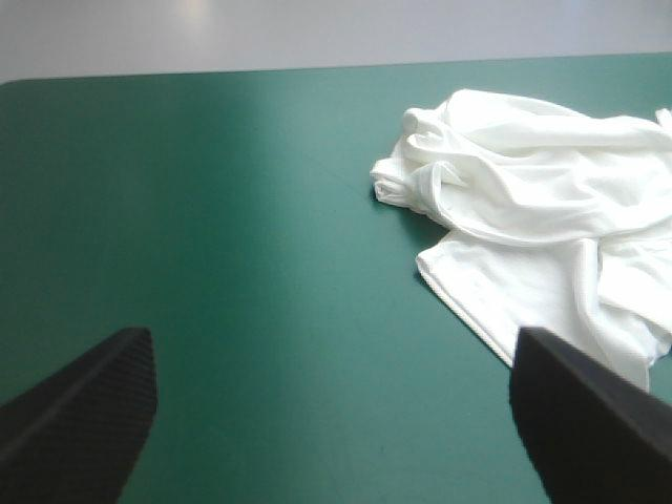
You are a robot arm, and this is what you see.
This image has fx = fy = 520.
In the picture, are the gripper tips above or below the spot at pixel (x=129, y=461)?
above
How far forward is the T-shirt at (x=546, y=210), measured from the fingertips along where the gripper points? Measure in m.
0.286
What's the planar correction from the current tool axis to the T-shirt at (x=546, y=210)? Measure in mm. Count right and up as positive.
(170, -62)
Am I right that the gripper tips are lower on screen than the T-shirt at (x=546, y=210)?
yes
